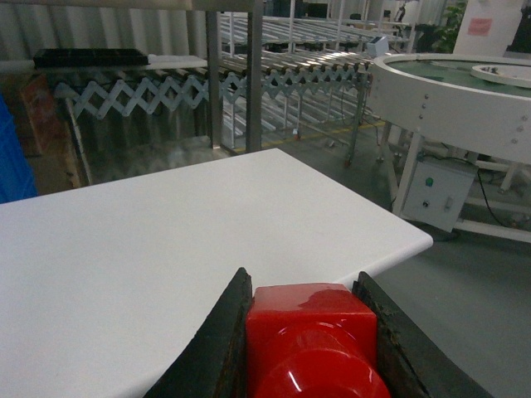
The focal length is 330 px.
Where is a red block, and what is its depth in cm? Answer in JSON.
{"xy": [311, 327], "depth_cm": 7.5}
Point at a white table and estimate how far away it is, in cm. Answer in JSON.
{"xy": [167, 240], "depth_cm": 55.2}
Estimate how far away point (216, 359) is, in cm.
6.6
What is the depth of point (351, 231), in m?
0.59
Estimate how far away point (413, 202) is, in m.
1.70
